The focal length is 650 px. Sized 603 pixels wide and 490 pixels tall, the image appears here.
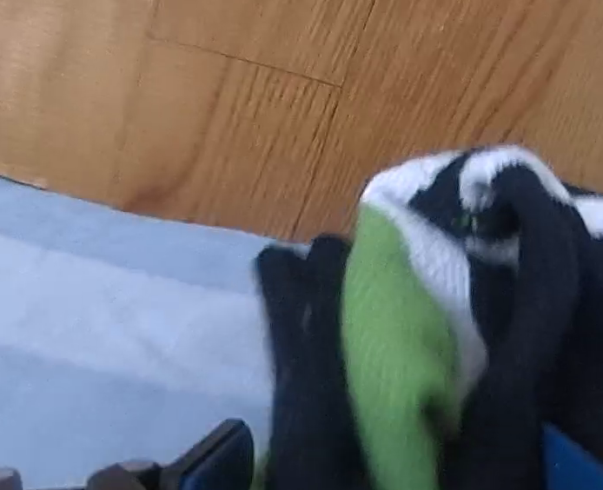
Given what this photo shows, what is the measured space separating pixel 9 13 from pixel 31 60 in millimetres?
25

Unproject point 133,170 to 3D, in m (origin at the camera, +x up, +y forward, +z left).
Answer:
(0.036, 0.306, 0.082)

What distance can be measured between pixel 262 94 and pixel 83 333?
137mm

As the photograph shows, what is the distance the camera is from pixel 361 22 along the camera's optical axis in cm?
27.8

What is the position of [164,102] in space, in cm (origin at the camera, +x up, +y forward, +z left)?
(6.6, 29.2, 6.5)

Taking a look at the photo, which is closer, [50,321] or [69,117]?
[50,321]

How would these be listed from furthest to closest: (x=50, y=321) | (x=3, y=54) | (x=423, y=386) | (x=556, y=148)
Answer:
1. (x=556, y=148)
2. (x=3, y=54)
3. (x=50, y=321)
4. (x=423, y=386)

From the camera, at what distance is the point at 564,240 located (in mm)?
162

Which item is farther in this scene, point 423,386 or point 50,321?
point 50,321

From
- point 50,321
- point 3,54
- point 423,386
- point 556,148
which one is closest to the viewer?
point 423,386

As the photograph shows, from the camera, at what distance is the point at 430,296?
0.514ft

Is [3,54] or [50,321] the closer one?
[50,321]

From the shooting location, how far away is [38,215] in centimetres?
27.0

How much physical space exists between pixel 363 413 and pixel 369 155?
0.191 metres

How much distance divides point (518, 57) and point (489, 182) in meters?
0.136

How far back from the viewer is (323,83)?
0.292 metres

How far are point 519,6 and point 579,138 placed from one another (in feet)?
0.254

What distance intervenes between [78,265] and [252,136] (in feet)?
0.337

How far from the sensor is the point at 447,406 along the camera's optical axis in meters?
0.136

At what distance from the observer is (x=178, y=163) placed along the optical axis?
306 mm

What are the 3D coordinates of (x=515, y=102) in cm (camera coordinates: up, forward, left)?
(7.1, 29.7, -10.2)

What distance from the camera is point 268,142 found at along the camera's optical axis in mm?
305

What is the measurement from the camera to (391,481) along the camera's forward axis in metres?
0.128
